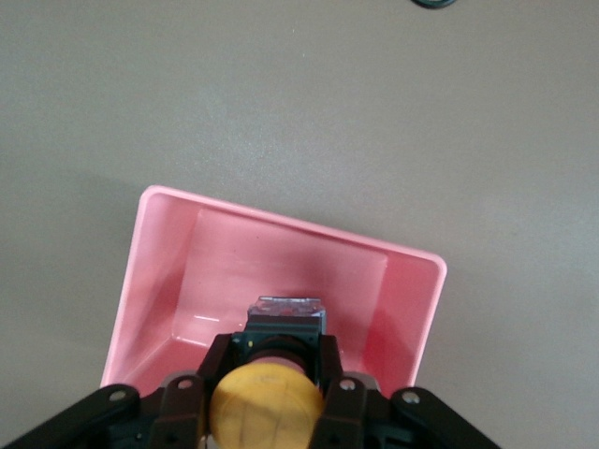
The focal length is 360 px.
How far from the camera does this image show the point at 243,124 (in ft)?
0.753

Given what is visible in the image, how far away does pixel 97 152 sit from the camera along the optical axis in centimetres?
23.0

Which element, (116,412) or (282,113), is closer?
(116,412)

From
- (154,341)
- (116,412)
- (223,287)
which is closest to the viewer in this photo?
(116,412)

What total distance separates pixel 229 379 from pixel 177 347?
13.0cm

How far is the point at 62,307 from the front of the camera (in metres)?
0.237

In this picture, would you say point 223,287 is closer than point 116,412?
No

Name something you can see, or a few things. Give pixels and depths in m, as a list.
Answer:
- pink box [281, 252]: 0.235 m
- yellow button [267, 406]: 0.116 m

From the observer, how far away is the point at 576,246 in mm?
238

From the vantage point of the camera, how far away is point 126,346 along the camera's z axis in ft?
0.579

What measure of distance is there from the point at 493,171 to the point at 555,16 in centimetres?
10.4

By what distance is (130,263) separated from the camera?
162 millimetres

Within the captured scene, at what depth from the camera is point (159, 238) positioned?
183 mm

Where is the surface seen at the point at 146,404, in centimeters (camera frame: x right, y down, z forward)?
(-4.9, 5.7, 11.4)

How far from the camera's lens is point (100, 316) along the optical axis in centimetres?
23.8

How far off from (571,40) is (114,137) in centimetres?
29.7

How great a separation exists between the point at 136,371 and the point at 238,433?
10.7 centimetres

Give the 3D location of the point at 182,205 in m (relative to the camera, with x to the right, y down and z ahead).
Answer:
(-0.065, -0.011, 0.199)
